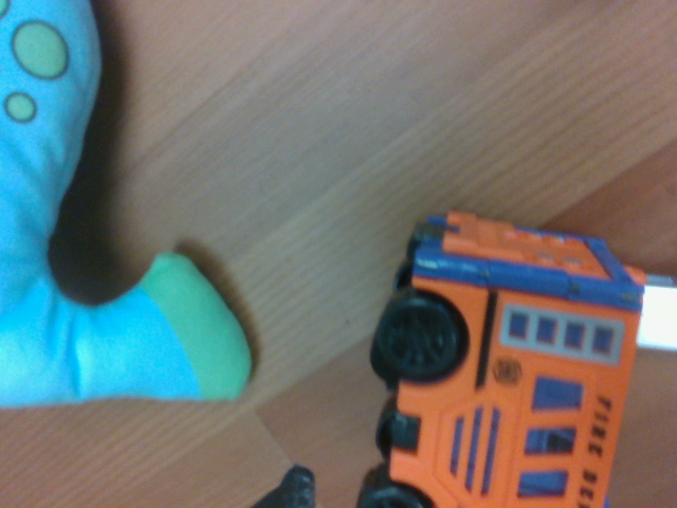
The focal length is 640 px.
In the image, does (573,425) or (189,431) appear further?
(189,431)

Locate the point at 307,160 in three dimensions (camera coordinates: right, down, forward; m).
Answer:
(-0.011, -0.033, 0.223)

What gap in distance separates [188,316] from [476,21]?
0.13 meters

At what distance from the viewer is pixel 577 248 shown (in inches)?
7.34

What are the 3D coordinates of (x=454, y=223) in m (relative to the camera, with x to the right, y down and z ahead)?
(0.036, -0.010, 0.196)

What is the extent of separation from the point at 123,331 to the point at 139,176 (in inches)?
2.34

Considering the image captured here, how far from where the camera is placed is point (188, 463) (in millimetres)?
252

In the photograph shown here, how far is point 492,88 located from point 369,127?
4.1cm

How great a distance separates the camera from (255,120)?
224 mm

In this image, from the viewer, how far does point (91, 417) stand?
25.7 cm

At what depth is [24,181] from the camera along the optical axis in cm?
19.4

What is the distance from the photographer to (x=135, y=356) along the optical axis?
21.0 centimetres

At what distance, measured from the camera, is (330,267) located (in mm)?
228

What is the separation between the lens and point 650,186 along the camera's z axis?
0.20m

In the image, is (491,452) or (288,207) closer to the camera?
(491,452)

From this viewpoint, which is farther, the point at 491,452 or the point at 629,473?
the point at 629,473

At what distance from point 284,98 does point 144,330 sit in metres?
0.09

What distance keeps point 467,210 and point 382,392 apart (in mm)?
73

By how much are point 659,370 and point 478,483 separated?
87 mm

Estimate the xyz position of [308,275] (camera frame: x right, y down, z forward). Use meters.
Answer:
(-0.011, 0.007, 0.230)

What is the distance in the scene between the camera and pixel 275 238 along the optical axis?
22.9 centimetres
